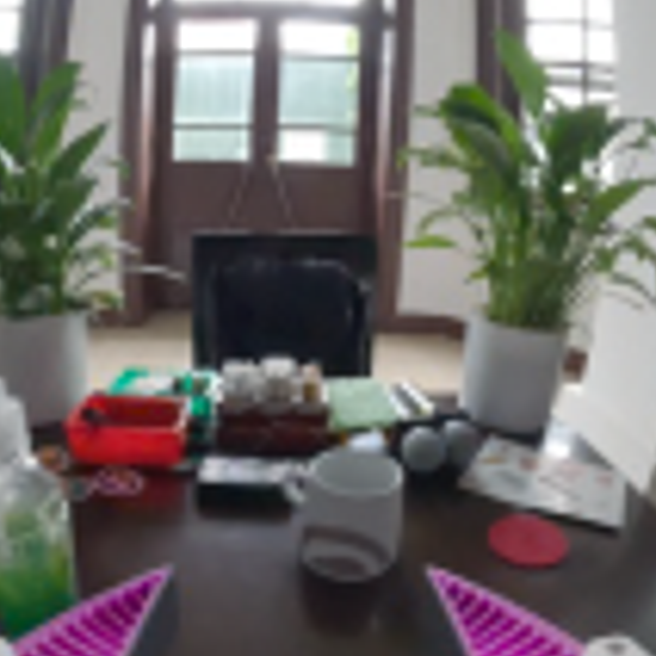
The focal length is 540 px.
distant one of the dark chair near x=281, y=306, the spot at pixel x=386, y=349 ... The spot at pixel x=386, y=349.
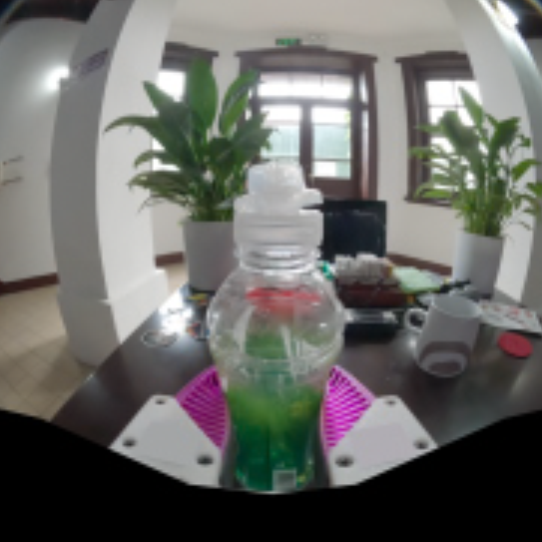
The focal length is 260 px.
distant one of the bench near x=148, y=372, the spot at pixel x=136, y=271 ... The spot at pixel x=136, y=271.
